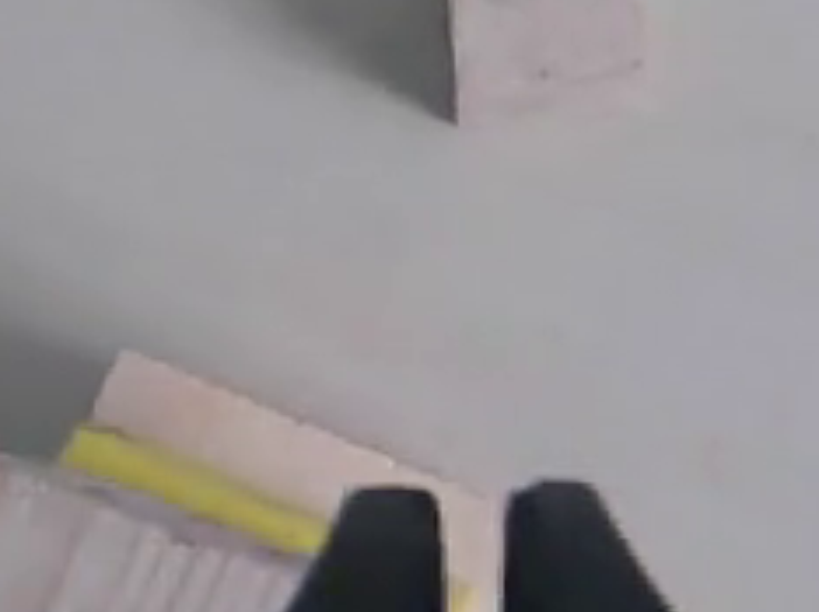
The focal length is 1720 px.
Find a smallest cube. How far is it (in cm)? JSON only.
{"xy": [547, 8], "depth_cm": 35.7}
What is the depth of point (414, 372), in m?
0.381
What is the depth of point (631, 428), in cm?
37.7
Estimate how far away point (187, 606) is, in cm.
19.3
